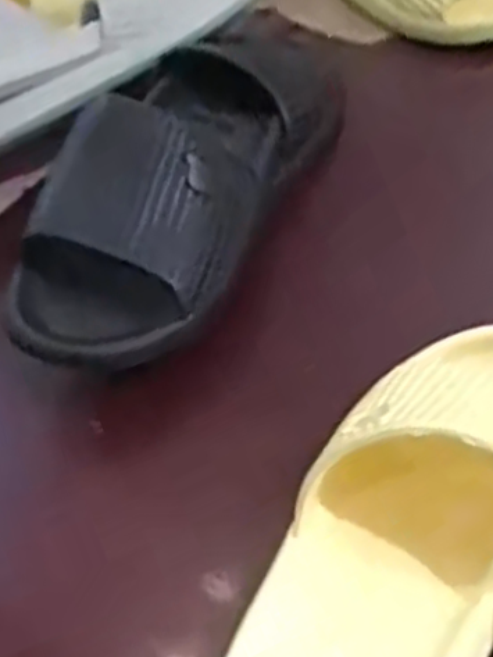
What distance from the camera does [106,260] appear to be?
19.01 inches

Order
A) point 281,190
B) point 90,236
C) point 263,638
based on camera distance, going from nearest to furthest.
1. point 263,638
2. point 90,236
3. point 281,190

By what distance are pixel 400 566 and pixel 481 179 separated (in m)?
0.406

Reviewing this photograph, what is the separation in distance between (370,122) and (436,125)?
0.201 ft

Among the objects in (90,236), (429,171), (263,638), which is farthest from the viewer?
(429,171)

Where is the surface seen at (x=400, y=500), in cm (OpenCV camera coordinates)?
(7.2, 8.0, 41.7)

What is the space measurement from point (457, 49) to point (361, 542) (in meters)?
0.457

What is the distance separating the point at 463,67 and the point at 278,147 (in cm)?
19.5

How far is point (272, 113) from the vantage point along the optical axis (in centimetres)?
61.0

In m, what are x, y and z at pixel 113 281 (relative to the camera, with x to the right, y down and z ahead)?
(-0.071, -0.024, 0.483)

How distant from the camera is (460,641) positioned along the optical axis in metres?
0.348

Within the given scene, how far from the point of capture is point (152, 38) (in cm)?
64.3

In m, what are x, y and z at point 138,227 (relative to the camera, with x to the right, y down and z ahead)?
(-0.058, -0.053, 0.492)

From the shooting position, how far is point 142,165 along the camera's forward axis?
0.502m

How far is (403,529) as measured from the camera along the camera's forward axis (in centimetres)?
41.8

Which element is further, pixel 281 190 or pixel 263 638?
pixel 281 190

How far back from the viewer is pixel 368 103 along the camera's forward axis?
2.193 feet

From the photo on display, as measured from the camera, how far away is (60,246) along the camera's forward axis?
0.475m

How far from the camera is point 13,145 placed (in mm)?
645

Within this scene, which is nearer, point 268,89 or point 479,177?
point 268,89

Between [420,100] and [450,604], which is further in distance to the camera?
[420,100]

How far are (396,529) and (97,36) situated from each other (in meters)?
0.405

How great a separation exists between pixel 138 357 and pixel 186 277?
0.052 meters
